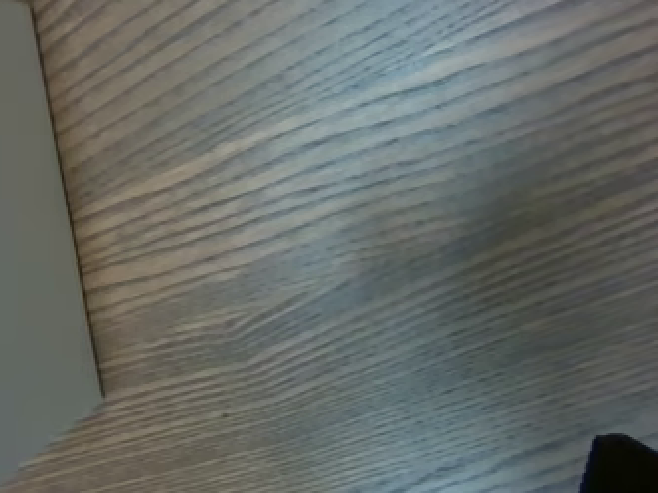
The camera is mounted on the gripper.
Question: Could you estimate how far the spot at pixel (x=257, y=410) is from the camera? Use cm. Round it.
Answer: about 29 cm

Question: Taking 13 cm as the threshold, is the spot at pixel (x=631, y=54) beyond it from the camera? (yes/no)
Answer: yes

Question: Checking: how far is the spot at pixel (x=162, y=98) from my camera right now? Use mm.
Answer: about 276 mm

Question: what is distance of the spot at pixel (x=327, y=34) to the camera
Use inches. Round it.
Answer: about 10 in

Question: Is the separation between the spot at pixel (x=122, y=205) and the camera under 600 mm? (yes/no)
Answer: yes

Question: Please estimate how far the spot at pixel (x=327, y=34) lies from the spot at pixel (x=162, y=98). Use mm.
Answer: about 77 mm

